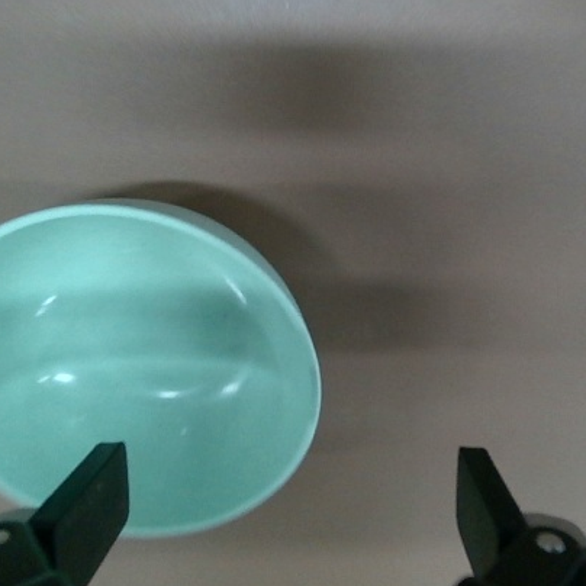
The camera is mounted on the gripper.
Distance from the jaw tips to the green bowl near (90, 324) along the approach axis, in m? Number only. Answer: 0.067
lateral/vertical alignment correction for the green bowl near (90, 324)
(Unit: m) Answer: 0.087 to the left, 0.024 up
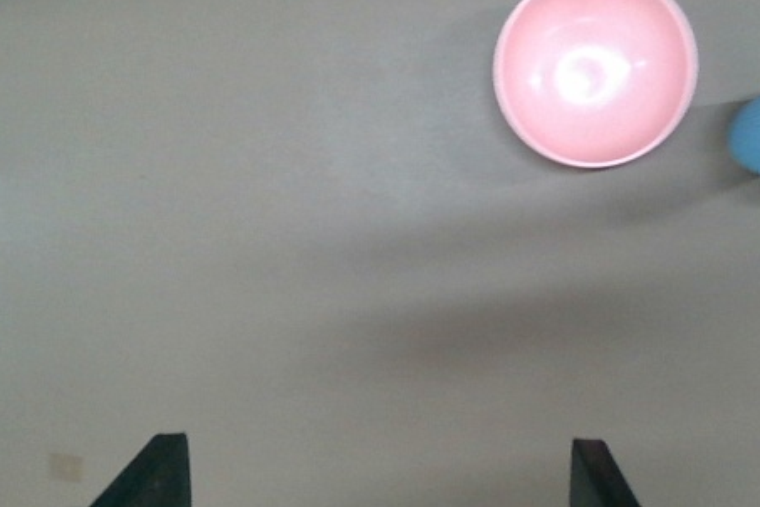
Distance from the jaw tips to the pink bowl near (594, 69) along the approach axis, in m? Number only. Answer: 0.338
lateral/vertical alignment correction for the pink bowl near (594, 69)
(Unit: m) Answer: 0.138 to the right, 0.131 up
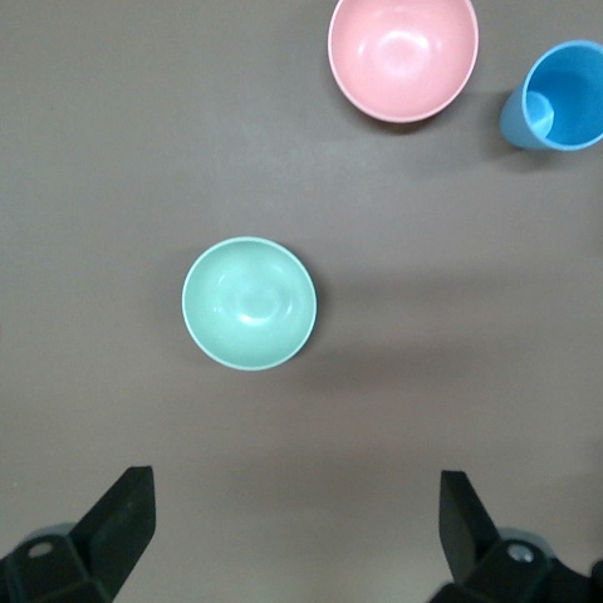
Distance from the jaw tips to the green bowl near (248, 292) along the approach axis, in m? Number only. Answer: 0.378
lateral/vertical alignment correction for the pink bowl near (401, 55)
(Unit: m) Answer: 0.081 to the right, 0.265 up
